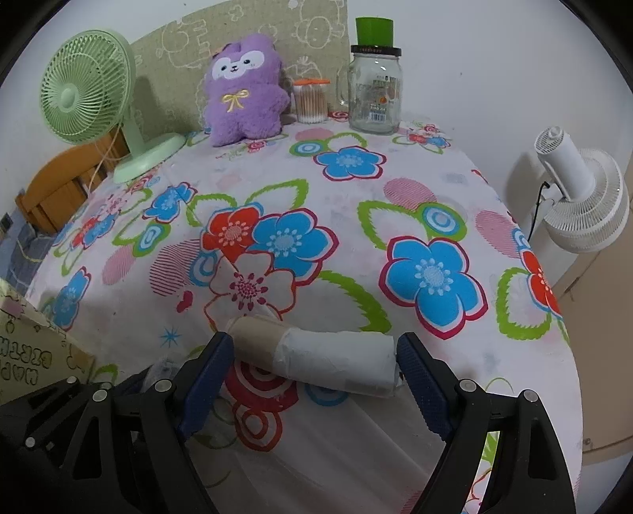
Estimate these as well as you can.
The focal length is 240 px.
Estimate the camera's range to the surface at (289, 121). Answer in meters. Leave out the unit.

0.374

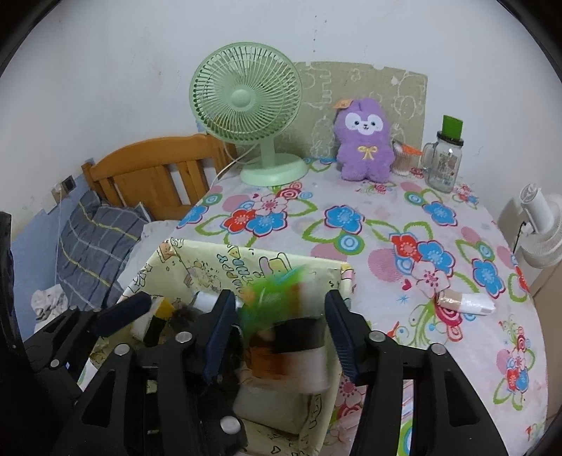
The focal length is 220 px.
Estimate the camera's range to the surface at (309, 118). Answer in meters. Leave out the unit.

0.525

